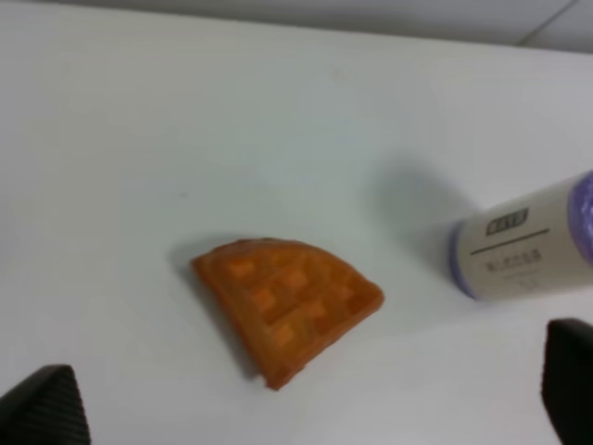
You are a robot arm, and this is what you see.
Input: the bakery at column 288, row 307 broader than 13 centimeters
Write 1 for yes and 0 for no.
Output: 0
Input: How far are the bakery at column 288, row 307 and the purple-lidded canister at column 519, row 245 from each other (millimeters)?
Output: Around 136 millimeters.
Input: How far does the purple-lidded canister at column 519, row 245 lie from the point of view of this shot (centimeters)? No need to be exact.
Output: 32 centimeters from the camera.
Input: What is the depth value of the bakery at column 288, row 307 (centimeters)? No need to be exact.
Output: The bakery at column 288, row 307 sits about 30 centimeters away.
